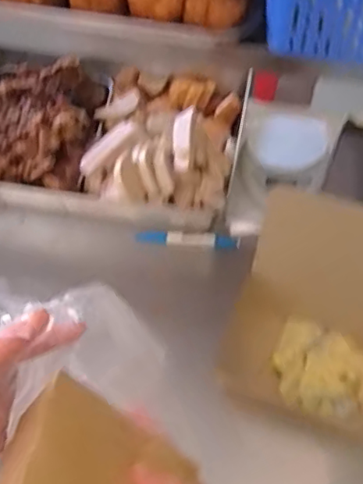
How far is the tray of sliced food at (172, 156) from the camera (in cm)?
82.1
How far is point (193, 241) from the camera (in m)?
0.77
